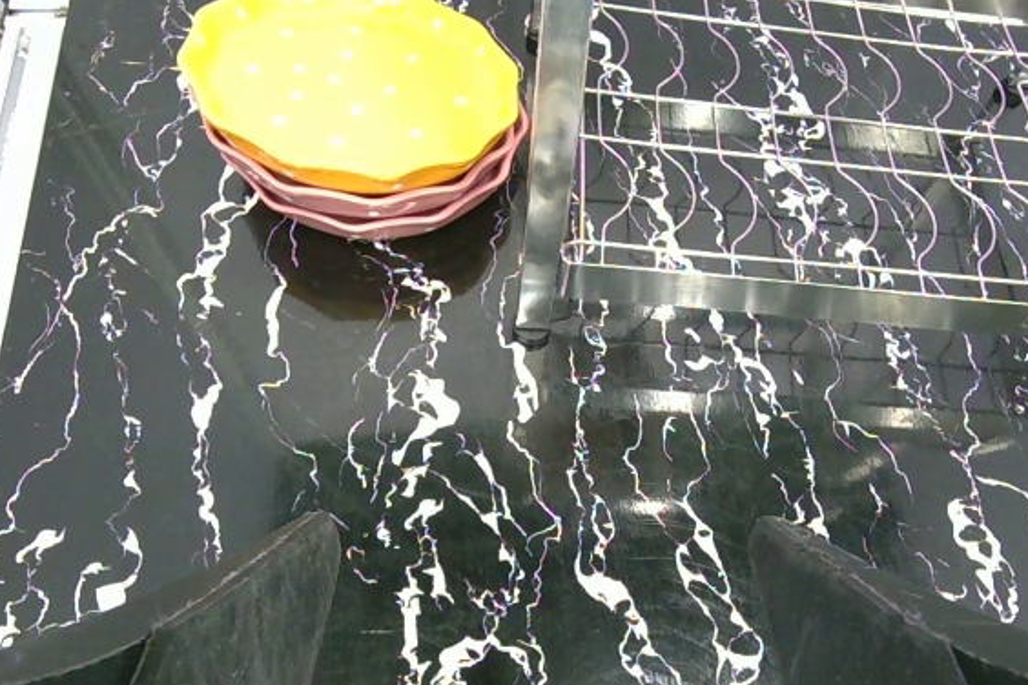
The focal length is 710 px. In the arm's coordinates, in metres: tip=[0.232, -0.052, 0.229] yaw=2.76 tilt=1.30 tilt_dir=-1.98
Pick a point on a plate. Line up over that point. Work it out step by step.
Plate: pixel (356, 97)
Going straight down, the gripper lands at: (509, 668)
Gap right in the picture ≈ -0.106 m
Gap up in the picture ≈ 0.324 m
Picture right, in the arm's axes = (cos(yaw), sin(yaw)) = (cos(2.76), sin(2.76)) = (-0.928, 0.372)
Picture up, in the arm's axes = (-sin(yaw), cos(yaw)) = (-0.372, -0.928)
Move = gap right * picture right + gap up * picture up = -0.106 * (-0.928, 0.372) + 0.324 * (-0.372, -0.928) = (-0.022, -0.340) m
Goal = tip + move = (0.232, -0.052) + (-0.022, -0.340) = (0.210, -0.392) m
Distance to move = sqrt((-0.022)^2 + (-0.340)^2) = 0.341 m
Already lined up (within 0.02 m)? 0.341 >= 0.02, so no
